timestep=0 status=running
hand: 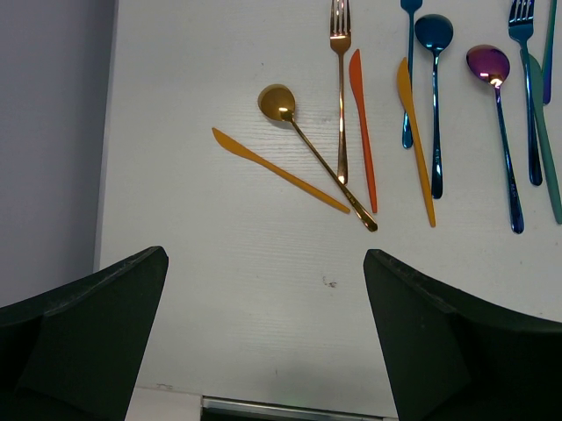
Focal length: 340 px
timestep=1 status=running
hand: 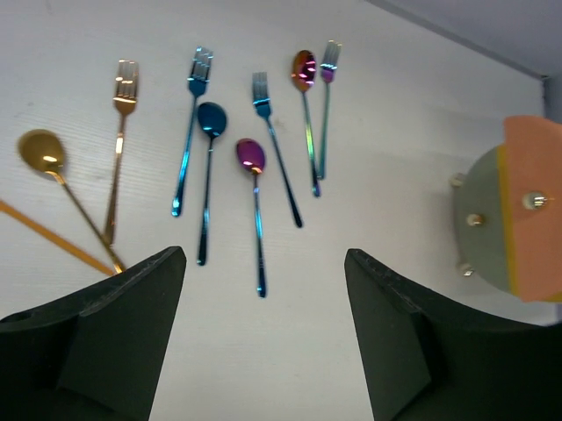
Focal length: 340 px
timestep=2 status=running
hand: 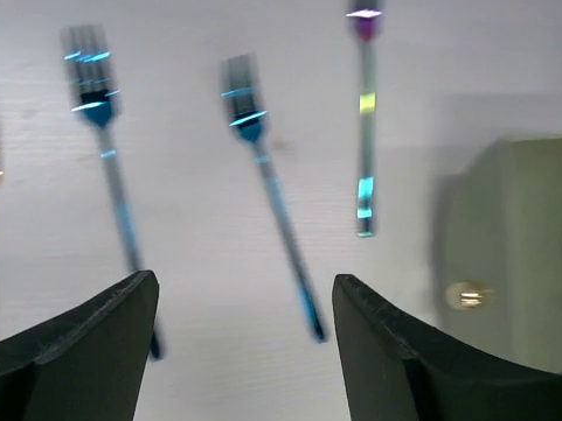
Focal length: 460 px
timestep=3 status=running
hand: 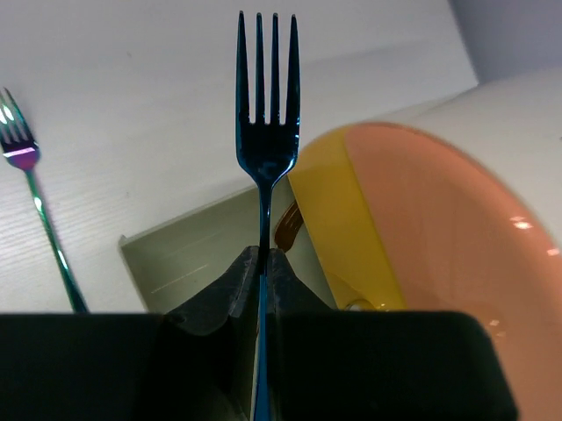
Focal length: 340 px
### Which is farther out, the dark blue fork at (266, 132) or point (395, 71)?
point (395, 71)

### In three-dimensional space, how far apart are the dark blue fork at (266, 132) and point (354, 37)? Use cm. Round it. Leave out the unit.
34

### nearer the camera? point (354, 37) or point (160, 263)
point (160, 263)

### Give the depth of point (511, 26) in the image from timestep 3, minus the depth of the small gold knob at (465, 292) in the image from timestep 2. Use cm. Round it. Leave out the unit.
12

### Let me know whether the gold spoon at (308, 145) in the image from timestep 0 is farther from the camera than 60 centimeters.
nope

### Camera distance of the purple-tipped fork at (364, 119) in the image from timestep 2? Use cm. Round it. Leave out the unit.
36

